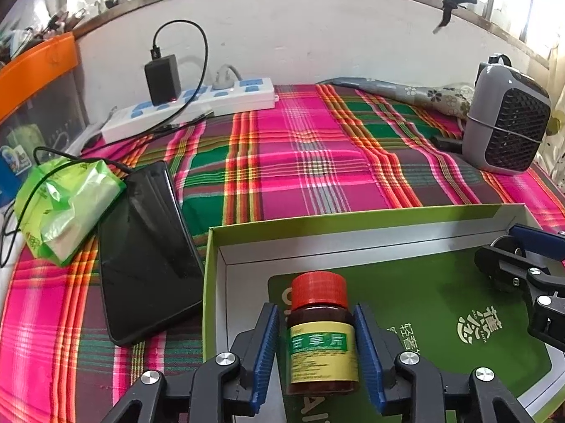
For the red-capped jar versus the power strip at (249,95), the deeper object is the power strip.
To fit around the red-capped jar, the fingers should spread 0.029 m.
